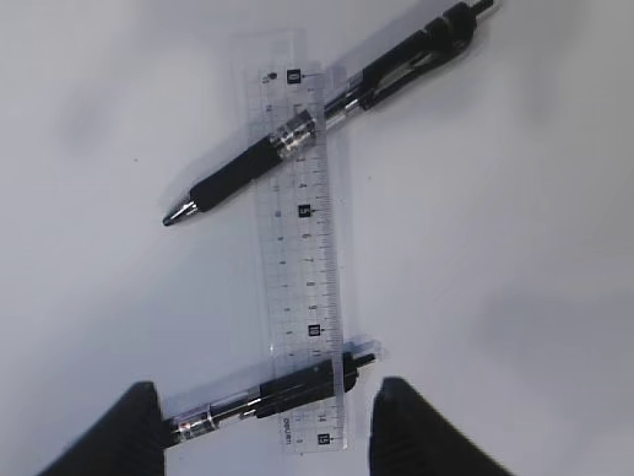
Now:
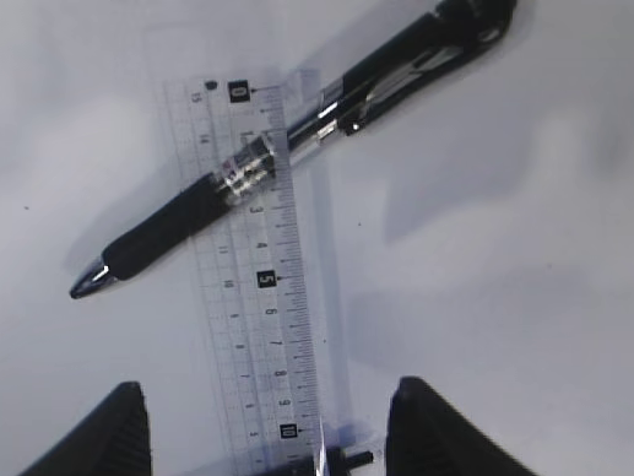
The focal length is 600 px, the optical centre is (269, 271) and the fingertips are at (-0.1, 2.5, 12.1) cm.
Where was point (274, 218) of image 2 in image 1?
[312, 166]
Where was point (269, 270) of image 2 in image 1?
[307, 204]
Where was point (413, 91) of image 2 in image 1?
[410, 80]
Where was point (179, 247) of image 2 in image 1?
[245, 187]
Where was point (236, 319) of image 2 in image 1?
[281, 242]
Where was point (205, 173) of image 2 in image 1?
[267, 134]
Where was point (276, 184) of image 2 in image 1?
[315, 141]
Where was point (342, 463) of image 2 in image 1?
[353, 362]
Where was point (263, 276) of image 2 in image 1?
[302, 209]
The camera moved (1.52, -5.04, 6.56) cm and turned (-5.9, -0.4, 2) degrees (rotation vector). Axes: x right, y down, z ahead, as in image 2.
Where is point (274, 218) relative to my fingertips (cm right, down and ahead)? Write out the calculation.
In image 1: (312, 166)
Lens distortion: small
With the camera's turn undone = (312, 166) rotated by (5.9, 0.4, -2) degrees = (312, 99)
Parallax in y = 99 - 218 = -119 px
Pixels from centre = 99 - 271 = -172 px
Depth = (focal length · move down - pixels from centre · move ahead) / parallax = (600 · (-5.04) - (-172) · 6.56) / (-119) = (-3024 - (-1128.32)) / (-119) = -1895.68 / (-119) = 15.9 cm
Right of the camera = (x - centre x) · depth / focal length = (274 - 269) · 15.9 / 600 = 0.1 cm
Down from the camera = (y - centre y) · depth / focal length = (218 - 271) · 15.9 / 600 = -1.4 cm
From the fingertips = (right, down, depth) - fingertips = (0.1, -1.4, 15.9) - (-0.1, 2.5, 12.1) = (0.2, -3.9, 3.8) cm
Is that point where the fingertips would close? no
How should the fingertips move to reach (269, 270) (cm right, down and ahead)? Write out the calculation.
In image 1: (307, 204)
Lens distortion: small
With the camera's turn undone = (307, 204) rotated by (5.9, 0.4, -2) degrees = (308, 139)
Parallax in y = 139 - 270 = -131 px
Pixels from centre = 139 - 271 = -132 px
Depth = (focal length · move down - pixels from centre · move ahead) / parallax = (600 · (-5.04) - (-132) · 6.56) / (-131) = (-3024 - (-865.92)) / (-131) = -2158.08 / (-131) = 16.5 cm
Right of the camera = (x - centre x) · depth / focal length = (269 - 269) · 16.5 / 600 = 0.0 cm
Down from the camera = (y - centre y) · depth / focal length = (270 - 271) · 16.5 / 600 = 0.0 cm
From the fingertips = (right, down, depth) - fingertips = (0.0, 0.0, 16.5) - (-0.1, 2.5, 12.1) = (0.1, -2.5, 4.4) cm
Is that point where the fingertips would close? no
